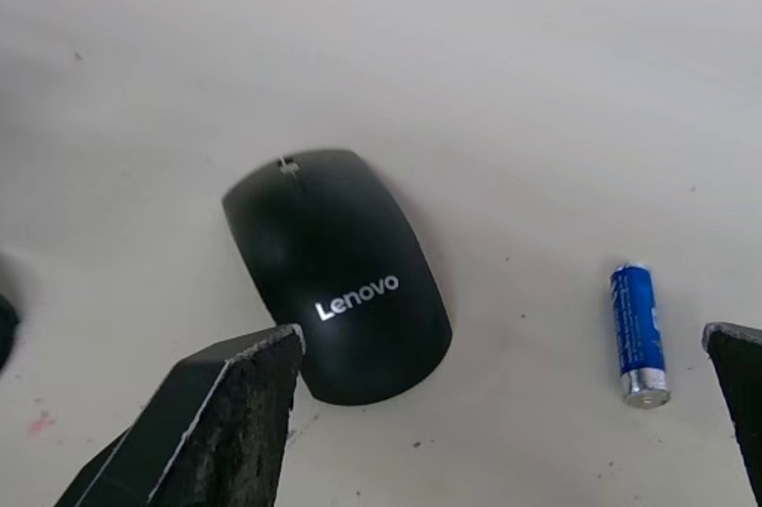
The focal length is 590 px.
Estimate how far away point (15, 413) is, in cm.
18.9
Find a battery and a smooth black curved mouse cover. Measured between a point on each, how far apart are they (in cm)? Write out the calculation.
Battery: at (634, 296), depth: about 18.9 cm
Smooth black curved mouse cover: at (324, 237), depth: about 19.4 cm
Difference across the image: about 10.2 cm
Depth difference = 19.4 - 18.9 = 0.5 cm
Total distance = sqrt(difference across the image^2 + depth difference^2) = sqrt(10.2^2 + 0.5^2) = 10.2 cm
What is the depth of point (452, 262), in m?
0.217
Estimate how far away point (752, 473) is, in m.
0.087
